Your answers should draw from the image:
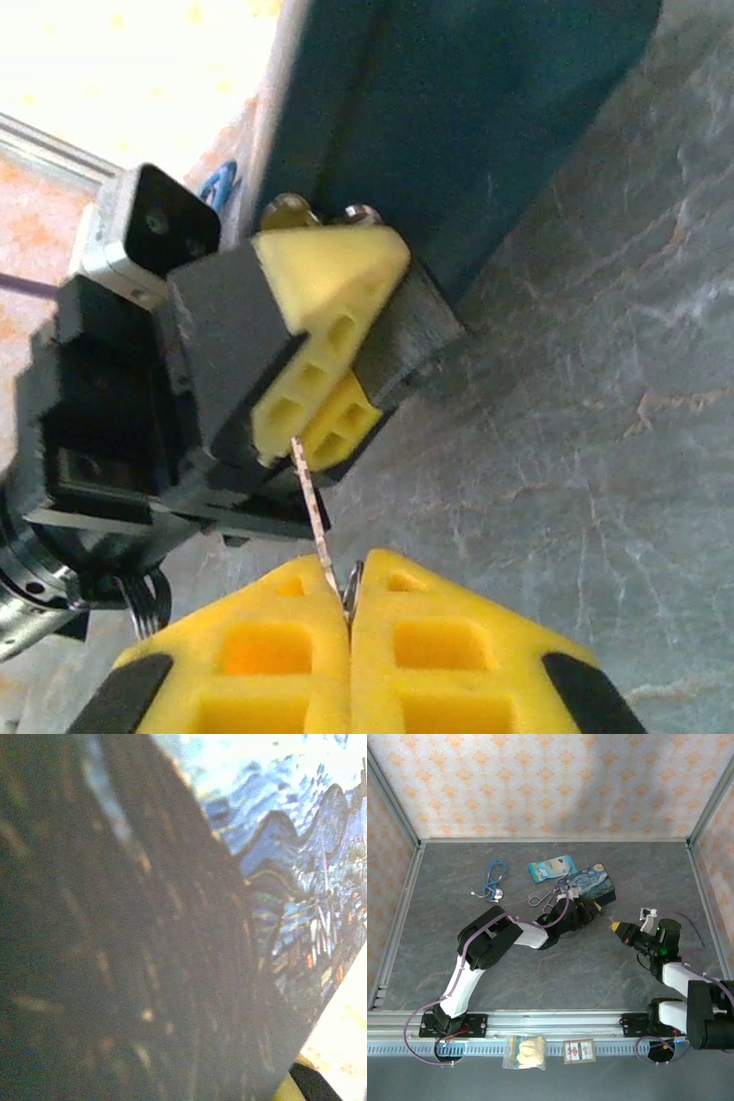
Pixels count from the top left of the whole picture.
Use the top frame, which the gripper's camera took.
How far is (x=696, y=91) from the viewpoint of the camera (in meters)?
0.18

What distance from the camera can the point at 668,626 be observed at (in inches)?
5.56

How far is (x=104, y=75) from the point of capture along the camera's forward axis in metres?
0.69

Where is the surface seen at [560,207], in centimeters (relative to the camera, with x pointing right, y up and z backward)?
(6.8, 5.6, -21.1)

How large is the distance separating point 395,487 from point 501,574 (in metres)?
0.07

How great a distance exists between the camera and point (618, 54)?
0.14m

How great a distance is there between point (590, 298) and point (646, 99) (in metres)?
0.07

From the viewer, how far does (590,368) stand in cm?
18.1

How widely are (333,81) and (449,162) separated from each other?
37 mm

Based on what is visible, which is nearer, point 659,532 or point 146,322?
point 659,532

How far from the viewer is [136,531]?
6.24 inches

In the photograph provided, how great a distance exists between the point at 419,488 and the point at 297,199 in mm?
119

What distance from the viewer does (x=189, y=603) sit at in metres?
0.37

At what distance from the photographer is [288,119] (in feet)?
0.48

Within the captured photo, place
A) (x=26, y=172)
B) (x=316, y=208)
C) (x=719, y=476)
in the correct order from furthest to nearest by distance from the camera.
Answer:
(x=26, y=172), (x=316, y=208), (x=719, y=476)

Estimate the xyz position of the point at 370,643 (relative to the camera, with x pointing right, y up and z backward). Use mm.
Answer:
(0, -30, -66)

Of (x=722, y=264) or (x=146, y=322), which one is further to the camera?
(x=146, y=322)
